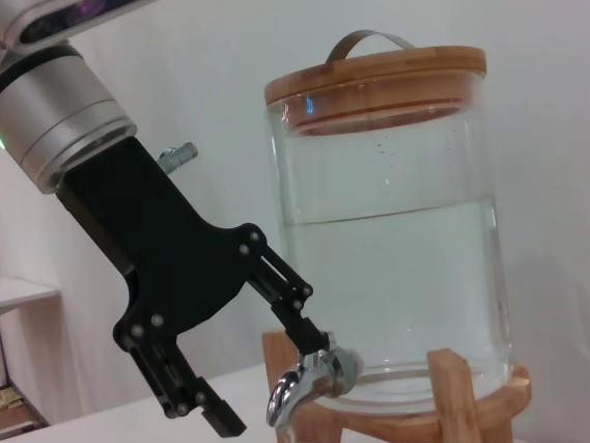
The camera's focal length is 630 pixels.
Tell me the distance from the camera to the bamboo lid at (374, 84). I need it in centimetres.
The depth is 37.7 centimeters.
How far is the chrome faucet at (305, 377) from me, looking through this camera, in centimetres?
Its depth is about 39.1 centimeters.
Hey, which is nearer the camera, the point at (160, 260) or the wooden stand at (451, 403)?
The point at (160, 260) is nearer the lens.
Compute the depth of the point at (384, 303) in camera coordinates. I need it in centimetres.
It's 39.3 centimeters away.
